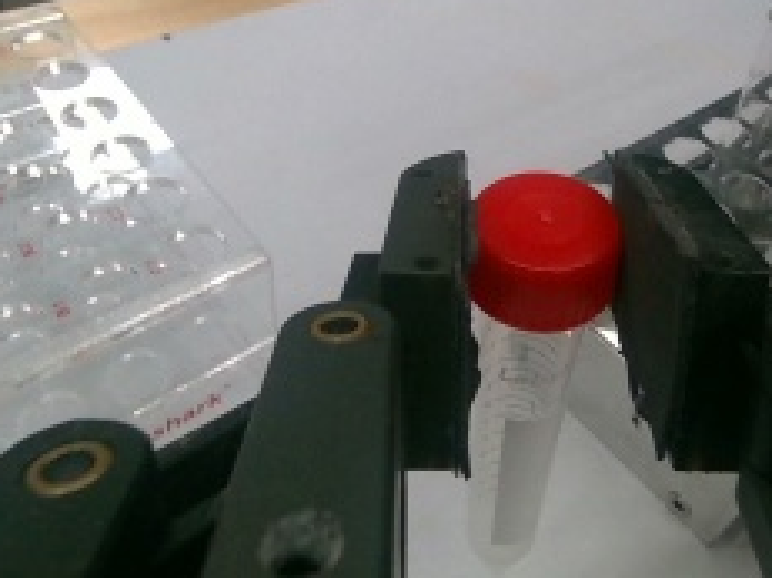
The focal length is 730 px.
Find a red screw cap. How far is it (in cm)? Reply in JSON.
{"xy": [546, 218], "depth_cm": 9.2}
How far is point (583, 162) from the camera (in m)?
0.36
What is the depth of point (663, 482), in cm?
23.2
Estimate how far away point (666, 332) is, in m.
0.08
